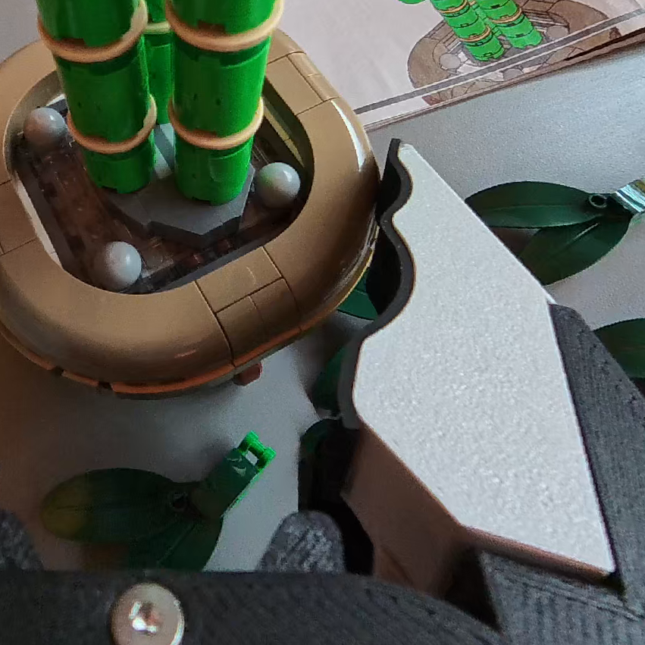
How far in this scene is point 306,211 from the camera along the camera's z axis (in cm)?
13.0

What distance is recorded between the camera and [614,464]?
0.263ft

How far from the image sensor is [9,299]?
4.46 inches

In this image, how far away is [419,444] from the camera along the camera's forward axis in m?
0.077

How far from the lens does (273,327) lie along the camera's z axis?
125mm

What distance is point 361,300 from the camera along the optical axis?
17.4cm

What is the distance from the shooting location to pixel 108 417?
0.162 metres

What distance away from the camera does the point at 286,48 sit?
142 mm
